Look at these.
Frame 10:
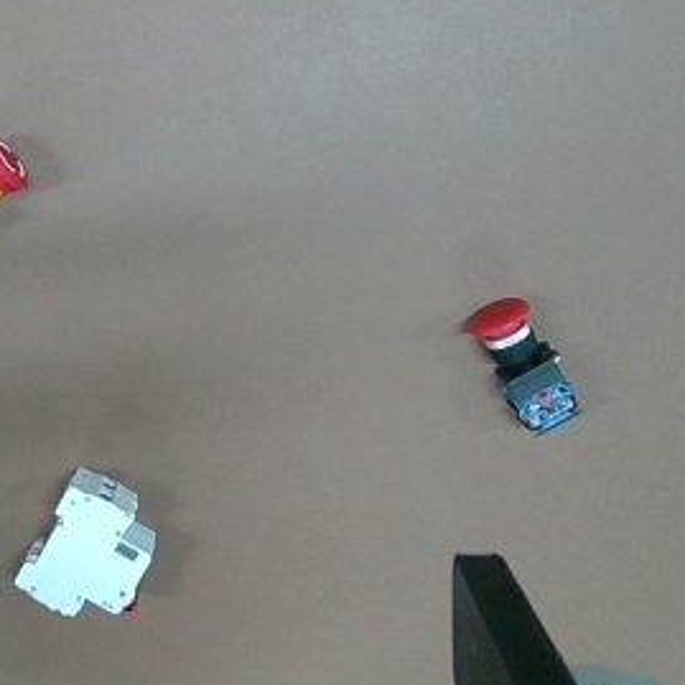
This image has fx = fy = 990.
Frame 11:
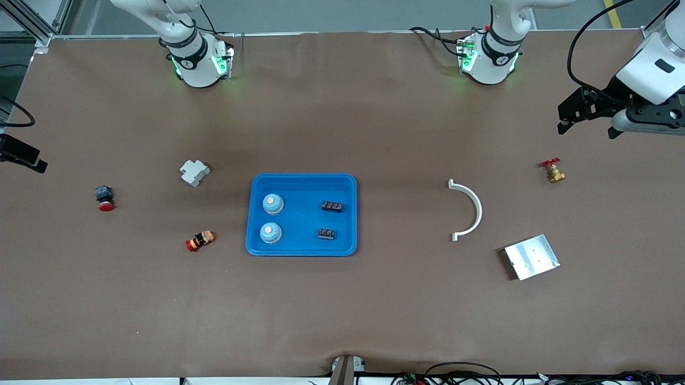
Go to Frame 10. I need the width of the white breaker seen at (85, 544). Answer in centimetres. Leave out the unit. 6.2
